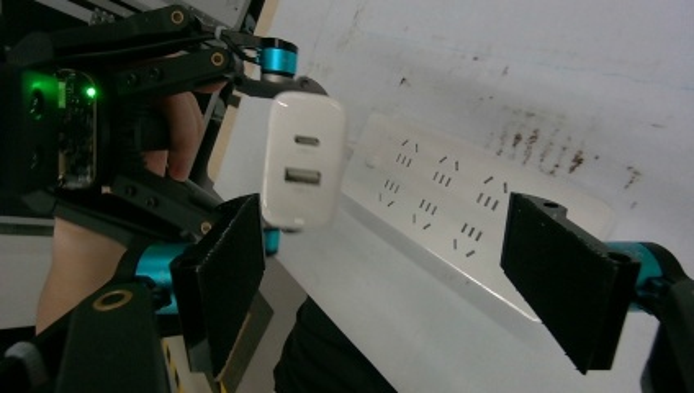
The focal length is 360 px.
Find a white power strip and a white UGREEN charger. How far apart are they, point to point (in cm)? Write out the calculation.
White power strip: pixel (432, 184), depth ≈ 28.8 cm
White UGREEN charger: pixel (306, 135), depth ≈ 14.4 cm
Offset across the image ≈ 8.8 cm
Depth offset = 28.8 - 14.4 = 14.4 cm
Straight-line distance = √(offset across the image² + depth offset²) = √(8.8² + 14.4²) = 16.9 cm
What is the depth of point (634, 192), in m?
0.223
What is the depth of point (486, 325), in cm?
27.2
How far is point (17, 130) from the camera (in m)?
0.132
